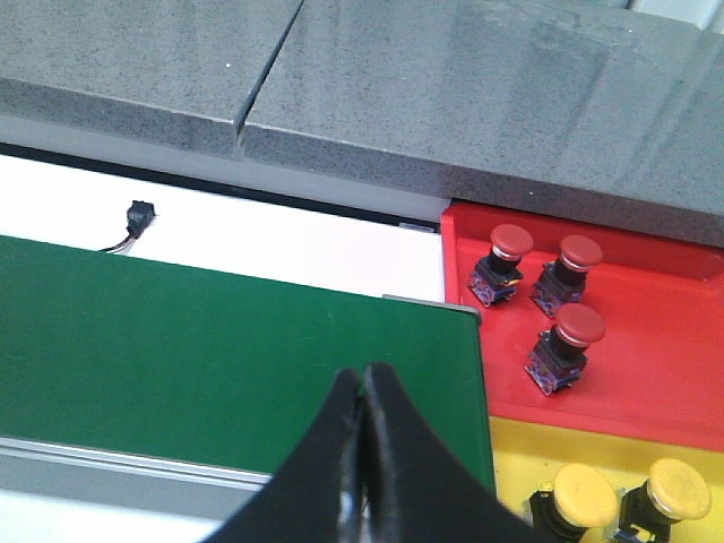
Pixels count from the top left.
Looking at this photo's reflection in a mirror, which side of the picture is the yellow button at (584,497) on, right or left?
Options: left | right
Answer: left
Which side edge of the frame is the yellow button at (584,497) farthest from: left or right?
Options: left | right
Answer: left
